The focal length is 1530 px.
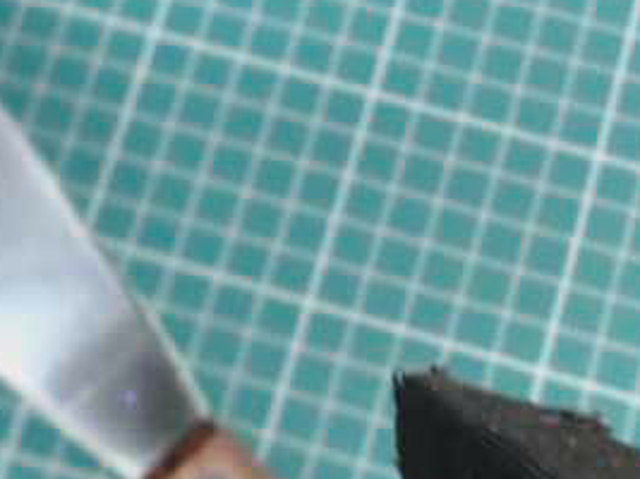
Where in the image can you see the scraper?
[130, 408]

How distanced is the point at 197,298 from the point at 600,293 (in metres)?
0.082

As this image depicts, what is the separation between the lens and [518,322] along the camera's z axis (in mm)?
313

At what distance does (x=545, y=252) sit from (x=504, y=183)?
0.017 metres

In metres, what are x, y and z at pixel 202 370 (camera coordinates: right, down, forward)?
(-0.023, 0.026, 0.304)

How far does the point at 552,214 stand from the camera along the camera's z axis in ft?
1.055

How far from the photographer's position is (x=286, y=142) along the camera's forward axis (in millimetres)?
321

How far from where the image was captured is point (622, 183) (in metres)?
0.325

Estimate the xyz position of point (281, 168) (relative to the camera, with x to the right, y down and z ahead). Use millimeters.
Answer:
(-8, -15, 319)

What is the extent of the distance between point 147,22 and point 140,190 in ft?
0.124

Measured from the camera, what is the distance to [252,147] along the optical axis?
12.58 inches

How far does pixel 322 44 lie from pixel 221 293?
59 millimetres

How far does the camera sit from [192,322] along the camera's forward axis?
0.307 m

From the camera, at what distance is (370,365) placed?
307 millimetres

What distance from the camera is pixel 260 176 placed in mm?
318
